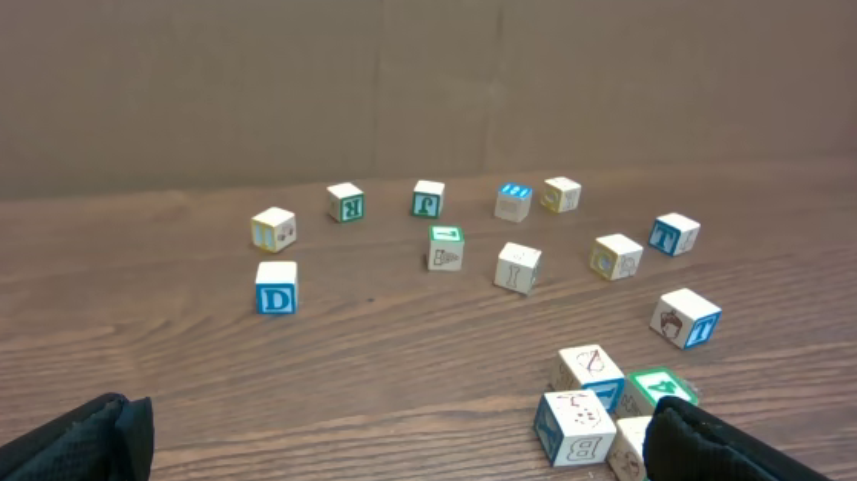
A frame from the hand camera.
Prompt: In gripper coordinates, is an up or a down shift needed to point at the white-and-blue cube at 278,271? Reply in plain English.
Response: It's down in the gripper's frame.

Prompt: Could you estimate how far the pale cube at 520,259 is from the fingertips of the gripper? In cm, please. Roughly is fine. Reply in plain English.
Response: It's 34cm.

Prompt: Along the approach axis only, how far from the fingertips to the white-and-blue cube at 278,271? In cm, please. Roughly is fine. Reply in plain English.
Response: 27cm along the approach axis.

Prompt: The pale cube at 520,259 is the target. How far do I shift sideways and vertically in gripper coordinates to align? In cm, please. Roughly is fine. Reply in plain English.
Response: Shift 12cm to the right and 12cm down.

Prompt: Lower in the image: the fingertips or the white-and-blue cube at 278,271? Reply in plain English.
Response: The fingertips are lower in the image.

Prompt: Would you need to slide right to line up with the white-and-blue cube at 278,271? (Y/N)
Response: N

